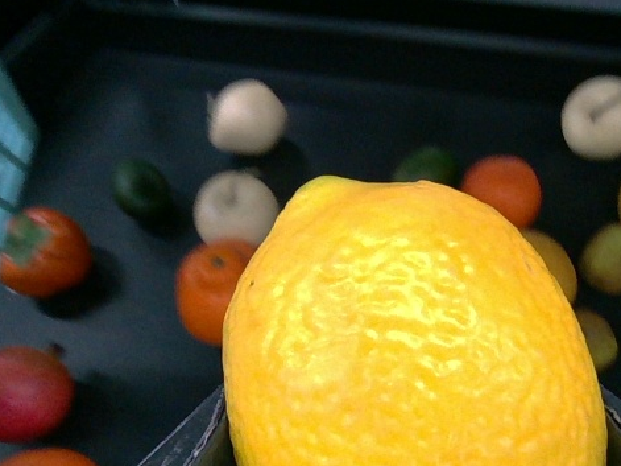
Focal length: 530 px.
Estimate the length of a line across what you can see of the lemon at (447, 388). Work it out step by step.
Real size: about 6.0 cm
Edge pixels: (224, 383), (600, 393)
Size in the image = sqrt((600 - 224)^2 + (393 - 383)^2) = 376 px
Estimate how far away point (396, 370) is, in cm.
7.1
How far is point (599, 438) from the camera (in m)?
0.08
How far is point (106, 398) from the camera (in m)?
0.47
